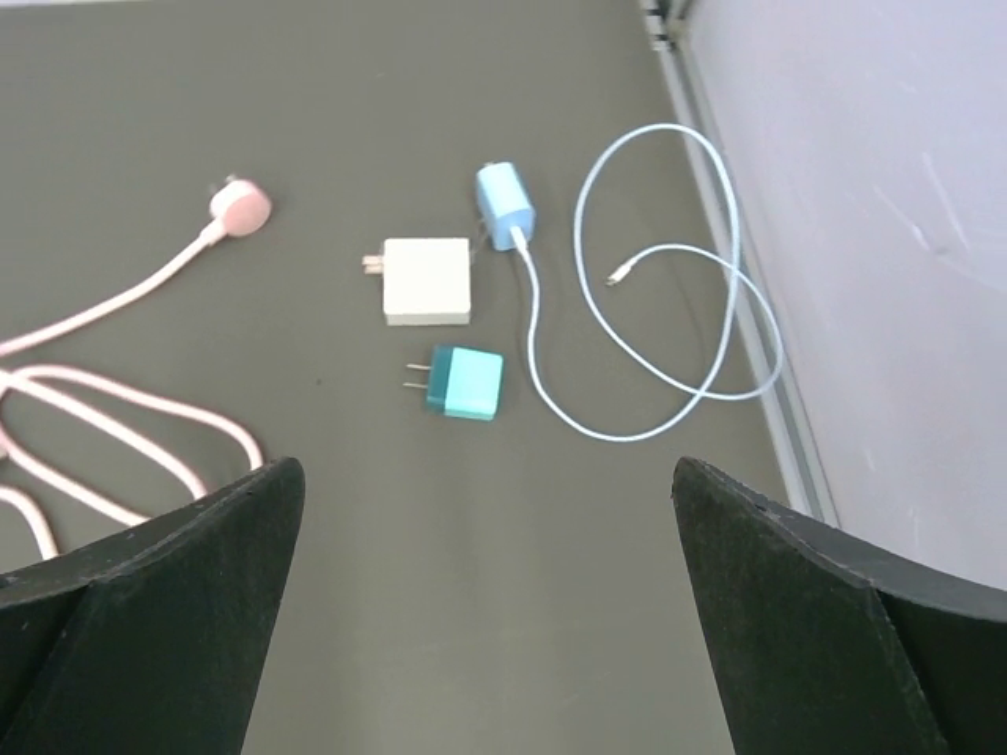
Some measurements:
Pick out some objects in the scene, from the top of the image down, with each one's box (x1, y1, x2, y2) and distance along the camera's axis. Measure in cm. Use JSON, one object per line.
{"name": "blue charger with cable", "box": [475, 123, 784, 444], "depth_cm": 41.3}
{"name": "pink extension cord", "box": [0, 179, 272, 560], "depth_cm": 41.8}
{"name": "white power adapter", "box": [362, 238, 472, 326], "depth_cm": 40.6}
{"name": "teal power adapter", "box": [404, 344, 504, 422], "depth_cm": 38.5}

